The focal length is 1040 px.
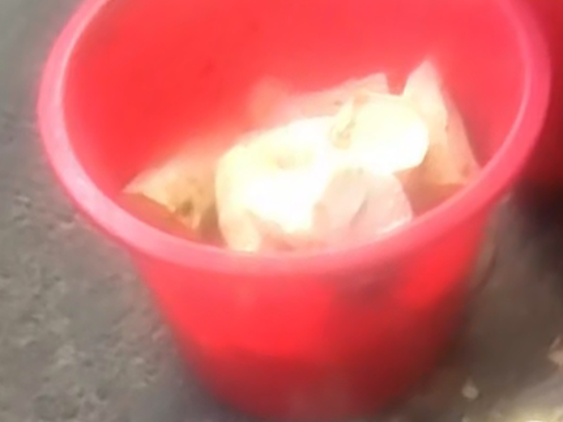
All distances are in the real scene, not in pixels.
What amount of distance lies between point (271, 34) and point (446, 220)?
0.291 m

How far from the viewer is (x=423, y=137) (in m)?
0.714

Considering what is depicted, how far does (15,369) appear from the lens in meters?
0.862

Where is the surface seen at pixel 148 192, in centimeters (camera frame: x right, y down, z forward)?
(-9.3, -1.3, 72.8)

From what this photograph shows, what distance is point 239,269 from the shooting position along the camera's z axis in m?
0.632

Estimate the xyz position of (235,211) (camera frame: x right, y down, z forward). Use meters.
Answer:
(-0.032, 0.000, 0.721)

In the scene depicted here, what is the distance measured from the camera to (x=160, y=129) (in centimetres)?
80.7

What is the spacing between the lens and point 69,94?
68.7 centimetres

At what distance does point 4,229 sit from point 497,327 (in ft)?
1.460

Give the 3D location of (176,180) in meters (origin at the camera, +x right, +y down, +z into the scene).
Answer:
(-0.074, -0.021, 0.740)

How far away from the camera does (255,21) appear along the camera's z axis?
0.823 metres

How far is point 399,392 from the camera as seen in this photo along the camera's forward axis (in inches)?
31.97

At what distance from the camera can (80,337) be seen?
2.876ft

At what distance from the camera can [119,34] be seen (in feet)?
2.439
